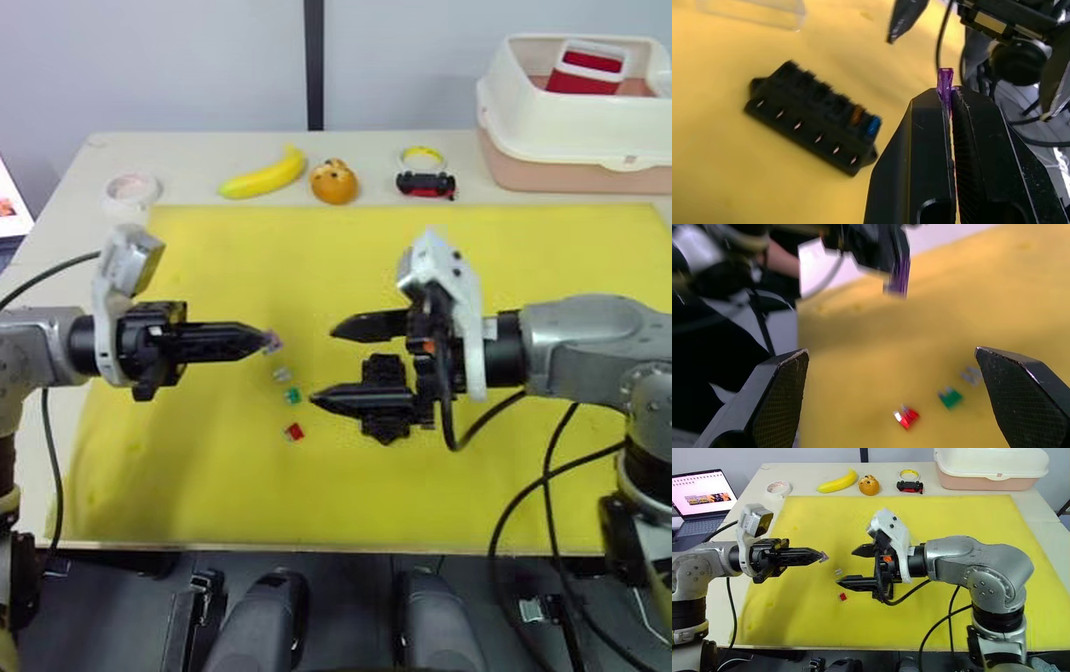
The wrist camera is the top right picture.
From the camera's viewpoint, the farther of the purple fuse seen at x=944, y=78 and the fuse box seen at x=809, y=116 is the fuse box.
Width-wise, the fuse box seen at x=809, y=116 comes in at 2 inches.
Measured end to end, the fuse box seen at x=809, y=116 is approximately 4 inches.
